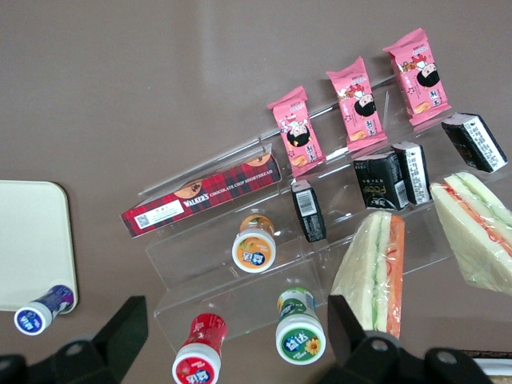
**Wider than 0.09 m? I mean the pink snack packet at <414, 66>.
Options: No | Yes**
No

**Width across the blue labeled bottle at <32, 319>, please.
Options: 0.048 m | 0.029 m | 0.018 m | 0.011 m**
0.048 m

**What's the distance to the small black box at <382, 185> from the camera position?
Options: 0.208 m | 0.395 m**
0.395 m

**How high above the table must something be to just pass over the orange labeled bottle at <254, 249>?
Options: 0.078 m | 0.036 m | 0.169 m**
0.169 m

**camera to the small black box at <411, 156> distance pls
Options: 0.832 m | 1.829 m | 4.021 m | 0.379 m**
0.379 m

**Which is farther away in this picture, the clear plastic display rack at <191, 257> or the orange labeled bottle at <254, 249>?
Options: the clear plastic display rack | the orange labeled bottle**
the clear plastic display rack

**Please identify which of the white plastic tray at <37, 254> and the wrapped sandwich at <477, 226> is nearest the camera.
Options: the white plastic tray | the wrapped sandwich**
the wrapped sandwich

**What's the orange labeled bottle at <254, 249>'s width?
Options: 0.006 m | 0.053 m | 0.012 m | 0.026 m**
0.053 m

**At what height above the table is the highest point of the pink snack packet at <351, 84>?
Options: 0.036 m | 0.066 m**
0.066 m

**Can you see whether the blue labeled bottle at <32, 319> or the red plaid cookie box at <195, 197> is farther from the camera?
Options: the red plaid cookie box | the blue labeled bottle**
the blue labeled bottle

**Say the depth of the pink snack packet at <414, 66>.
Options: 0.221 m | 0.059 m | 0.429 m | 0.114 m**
0.429 m

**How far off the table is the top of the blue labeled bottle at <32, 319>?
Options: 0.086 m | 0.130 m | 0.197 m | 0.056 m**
0.086 m

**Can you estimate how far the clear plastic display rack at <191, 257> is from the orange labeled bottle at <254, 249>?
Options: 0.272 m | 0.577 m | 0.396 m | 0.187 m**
0.187 m

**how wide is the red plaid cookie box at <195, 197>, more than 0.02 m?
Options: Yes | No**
Yes

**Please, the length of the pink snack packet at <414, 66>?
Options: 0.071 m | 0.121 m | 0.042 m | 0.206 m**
0.121 m

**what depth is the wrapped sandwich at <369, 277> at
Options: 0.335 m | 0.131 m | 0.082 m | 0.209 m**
0.335 m

